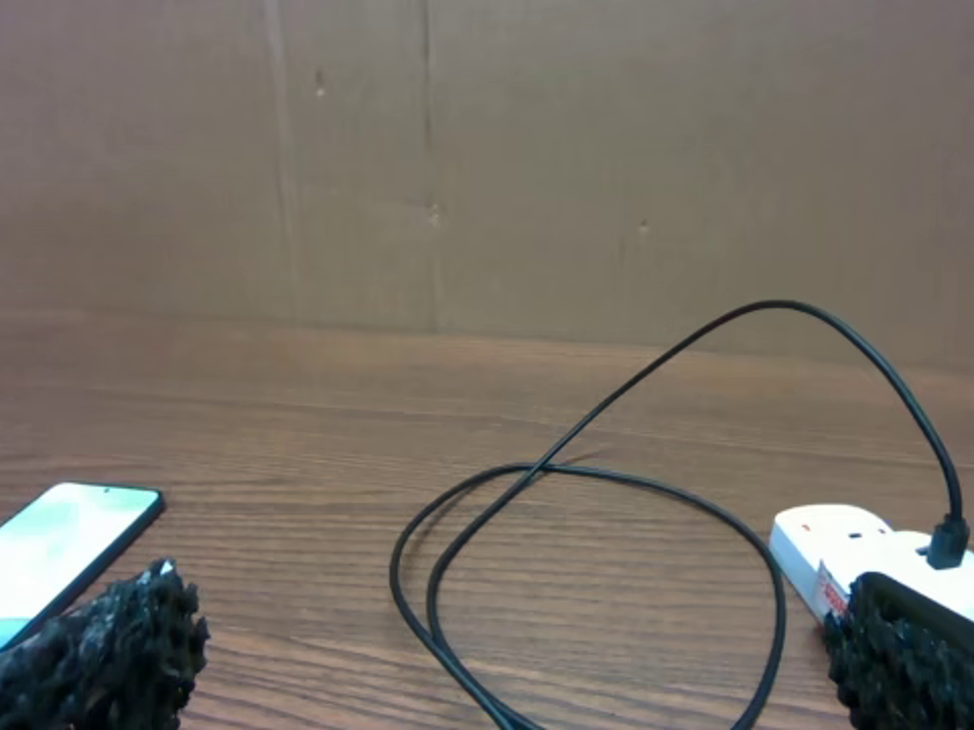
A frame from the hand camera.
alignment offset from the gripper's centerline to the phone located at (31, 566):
left 26.3cm, down 17.0cm
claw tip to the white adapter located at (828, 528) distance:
31.4cm
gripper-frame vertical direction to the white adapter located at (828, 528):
down
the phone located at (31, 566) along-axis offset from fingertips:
19.4cm
